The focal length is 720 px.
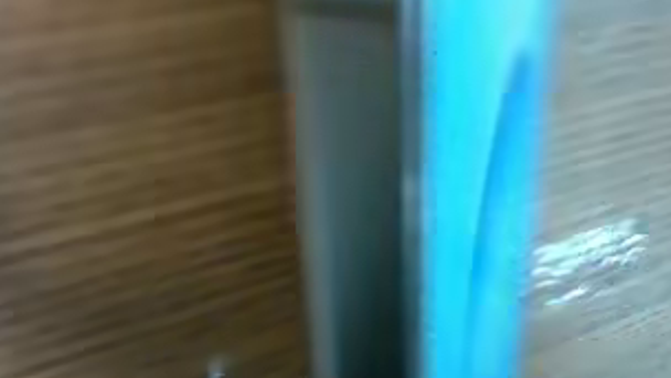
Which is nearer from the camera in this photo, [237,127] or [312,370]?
[237,127]

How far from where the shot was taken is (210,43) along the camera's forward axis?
0.291ft

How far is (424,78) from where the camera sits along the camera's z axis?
8.0cm

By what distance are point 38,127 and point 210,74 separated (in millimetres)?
20

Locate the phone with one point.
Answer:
[471, 142]

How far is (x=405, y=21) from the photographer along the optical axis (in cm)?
7.8

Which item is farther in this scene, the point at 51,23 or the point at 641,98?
the point at 641,98

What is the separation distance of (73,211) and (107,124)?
1.2 cm

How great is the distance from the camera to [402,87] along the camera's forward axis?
0.080 metres

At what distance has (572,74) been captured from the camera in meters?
0.114

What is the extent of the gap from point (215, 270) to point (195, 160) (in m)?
0.017

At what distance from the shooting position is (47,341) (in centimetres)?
9.7

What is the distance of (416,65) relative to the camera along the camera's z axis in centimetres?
7.9

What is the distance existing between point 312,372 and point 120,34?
0.203 ft

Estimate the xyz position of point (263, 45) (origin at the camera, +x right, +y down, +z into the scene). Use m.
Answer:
(-0.008, -0.018, 0.091)

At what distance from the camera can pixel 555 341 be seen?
143 mm

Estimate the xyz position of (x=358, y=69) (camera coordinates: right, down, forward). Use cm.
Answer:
(0.3, -1.3, 8.1)

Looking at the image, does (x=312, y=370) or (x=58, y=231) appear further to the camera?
(x=312, y=370)
